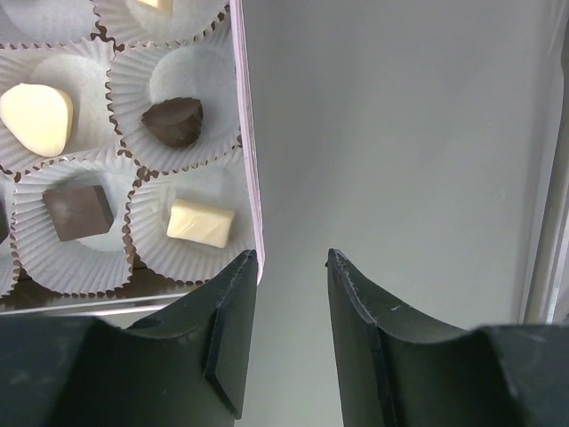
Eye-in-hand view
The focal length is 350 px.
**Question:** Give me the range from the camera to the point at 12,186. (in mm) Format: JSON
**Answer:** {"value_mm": 198}

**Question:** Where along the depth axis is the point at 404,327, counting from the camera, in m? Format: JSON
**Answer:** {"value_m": 0.070}

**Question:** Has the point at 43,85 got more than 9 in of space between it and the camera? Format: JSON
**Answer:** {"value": false}

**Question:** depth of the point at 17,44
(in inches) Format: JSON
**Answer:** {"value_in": 7.0}

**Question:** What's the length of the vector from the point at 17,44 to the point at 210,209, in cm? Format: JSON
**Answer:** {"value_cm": 13.1}

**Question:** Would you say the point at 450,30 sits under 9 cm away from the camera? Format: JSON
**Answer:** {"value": false}

